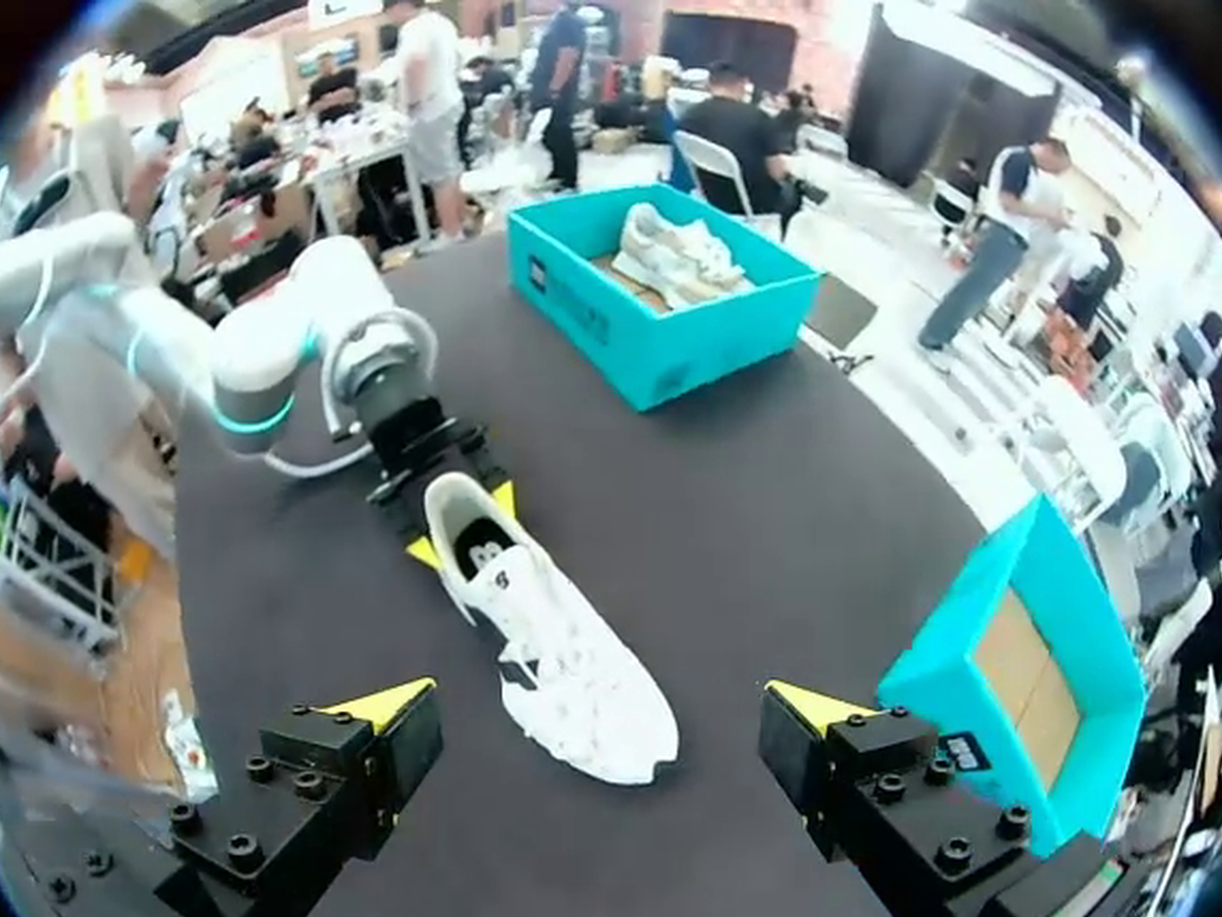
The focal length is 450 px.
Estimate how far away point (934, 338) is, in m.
1.811
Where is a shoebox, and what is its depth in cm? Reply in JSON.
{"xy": [659, 353], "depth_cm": 45.4}
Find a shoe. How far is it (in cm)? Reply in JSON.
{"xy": [582, 695], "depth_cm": 30.7}
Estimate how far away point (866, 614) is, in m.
0.414
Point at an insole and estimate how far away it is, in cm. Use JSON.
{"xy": [481, 539], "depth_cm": 39.0}
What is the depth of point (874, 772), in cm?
6.3
